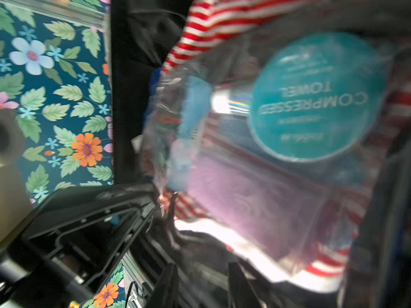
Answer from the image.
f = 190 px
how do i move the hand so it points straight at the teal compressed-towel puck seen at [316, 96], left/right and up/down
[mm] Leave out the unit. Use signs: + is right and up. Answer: 57, 73
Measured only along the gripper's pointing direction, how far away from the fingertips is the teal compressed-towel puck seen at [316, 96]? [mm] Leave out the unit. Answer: 33
